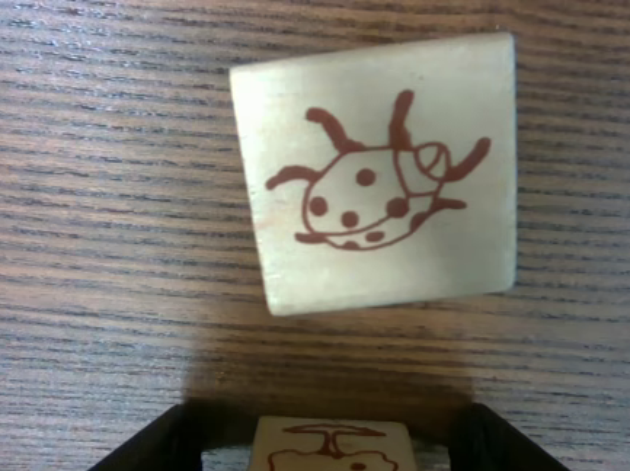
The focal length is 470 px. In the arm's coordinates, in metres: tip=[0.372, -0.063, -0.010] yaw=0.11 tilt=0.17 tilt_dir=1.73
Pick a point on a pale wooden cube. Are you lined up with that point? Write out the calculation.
Pale wooden cube: pixel (379, 124)
Where the gripper would land: (328, 430)
Offset right in the picture ≈ 0.005 m
Offset up in the picture ≈ 0.059 m
Picture right, in the arm's axes = (cos(yaw), sin(yaw)) = (cos(0.11), sin(0.11)) = (0.994, 0.110)
Picture up, in the arm's axes = (-sin(yaw), cos(yaw)) = (-0.110, 0.994)
Move = offset right · picture right + offset up · picture up = 0.005 · (0.994, 0.110) + 0.059 · (-0.110, 0.994) = (-0.002, 0.059) m
Target = tip + move = (0.372, -0.063) + (-0.002, 0.059) = (0.370, -0.004) m
Distance to move = √((-0.002)² + 0.059²) = 0.059 m
Lined up (within 0.02 m)? 0.059 ≥ 0.02, so no
